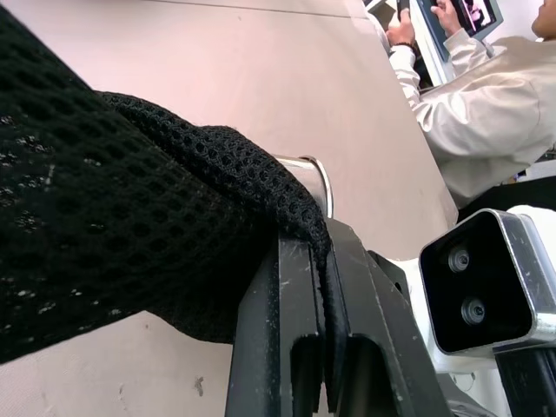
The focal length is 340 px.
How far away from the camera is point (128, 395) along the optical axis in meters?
0.146

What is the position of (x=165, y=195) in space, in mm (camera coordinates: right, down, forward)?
(-22, -3, 66)

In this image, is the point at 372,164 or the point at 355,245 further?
the point at 372,164

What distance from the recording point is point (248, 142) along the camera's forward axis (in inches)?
3.40

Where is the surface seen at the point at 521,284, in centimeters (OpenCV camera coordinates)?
(7.1, 2.2, 9.9)

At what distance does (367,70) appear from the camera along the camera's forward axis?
486 mm

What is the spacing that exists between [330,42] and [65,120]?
1.394 ft

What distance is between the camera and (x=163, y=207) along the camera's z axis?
0.065 m

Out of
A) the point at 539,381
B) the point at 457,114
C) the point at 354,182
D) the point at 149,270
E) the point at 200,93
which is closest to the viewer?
the point at 149,270

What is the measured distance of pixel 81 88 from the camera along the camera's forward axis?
0.212 feet

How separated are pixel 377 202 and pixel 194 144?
1.041 ft

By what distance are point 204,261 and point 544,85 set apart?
0.895 m

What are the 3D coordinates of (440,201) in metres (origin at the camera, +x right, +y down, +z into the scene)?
(0.256, -0.013, 0.540)

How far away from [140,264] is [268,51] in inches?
11.74

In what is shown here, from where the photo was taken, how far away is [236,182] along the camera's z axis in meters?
0.076

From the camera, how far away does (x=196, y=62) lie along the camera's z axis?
0.794ft

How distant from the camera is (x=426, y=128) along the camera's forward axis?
0.784 metres

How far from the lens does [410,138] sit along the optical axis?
0.532 metres

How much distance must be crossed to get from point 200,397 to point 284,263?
0.136 metres

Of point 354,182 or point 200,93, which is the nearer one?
point 200,93

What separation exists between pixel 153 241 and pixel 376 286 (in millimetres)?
43

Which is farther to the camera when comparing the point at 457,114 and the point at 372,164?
the point at 457,114

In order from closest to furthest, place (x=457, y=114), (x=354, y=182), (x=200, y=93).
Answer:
(x=200, y=93) → (x=354, y=182) → (x=457, y=114)
